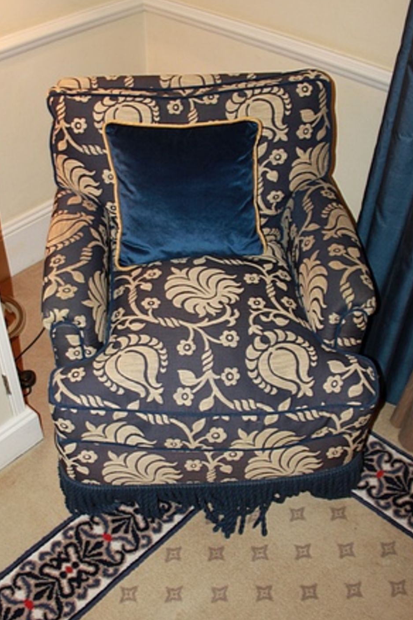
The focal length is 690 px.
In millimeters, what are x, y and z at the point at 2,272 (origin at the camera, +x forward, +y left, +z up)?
(2520, 751, 138)

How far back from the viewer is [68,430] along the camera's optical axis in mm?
1565

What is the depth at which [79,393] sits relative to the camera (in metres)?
1.53

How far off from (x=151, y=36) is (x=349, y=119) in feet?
2.87

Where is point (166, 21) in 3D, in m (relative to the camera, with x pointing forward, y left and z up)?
(2.50, 0.15, 1.03)

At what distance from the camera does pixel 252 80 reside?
188cm

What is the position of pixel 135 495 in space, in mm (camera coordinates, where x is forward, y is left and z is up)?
(1719, 179, -465)

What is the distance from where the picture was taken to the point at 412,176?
5.97 feet

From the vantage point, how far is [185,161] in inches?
69.3

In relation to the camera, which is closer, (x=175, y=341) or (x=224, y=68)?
(x=175, y=341)

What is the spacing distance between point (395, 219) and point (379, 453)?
2.17 feet

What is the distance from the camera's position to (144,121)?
1820 mm

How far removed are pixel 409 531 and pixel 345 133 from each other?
1206 millimetres

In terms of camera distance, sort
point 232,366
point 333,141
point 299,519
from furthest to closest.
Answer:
1. point 333,141
2. point 299,519
3. point 232,366

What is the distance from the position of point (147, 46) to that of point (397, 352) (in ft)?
4.88

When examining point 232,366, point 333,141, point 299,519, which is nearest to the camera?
point 232,366

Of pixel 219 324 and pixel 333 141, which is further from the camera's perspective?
pixel 333 141

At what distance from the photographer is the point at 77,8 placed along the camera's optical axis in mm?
2316

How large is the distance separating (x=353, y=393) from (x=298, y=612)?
0.55 meters

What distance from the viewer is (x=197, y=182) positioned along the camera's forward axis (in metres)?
1.77

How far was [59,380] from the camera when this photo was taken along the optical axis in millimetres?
1553

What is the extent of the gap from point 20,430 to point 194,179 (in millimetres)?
846

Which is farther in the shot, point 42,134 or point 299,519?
point 42,134
